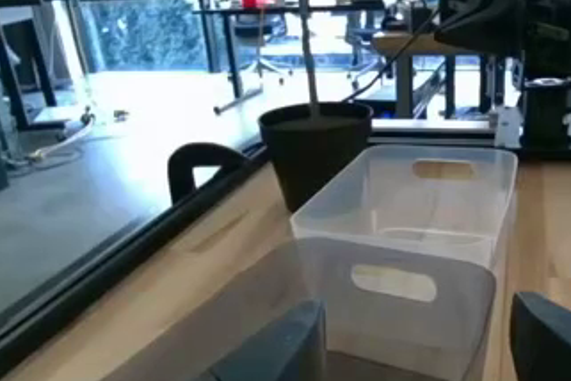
* **distance, fingertips to the grey translucent plastic bin located at (401, 365):** 27.7 centimetres
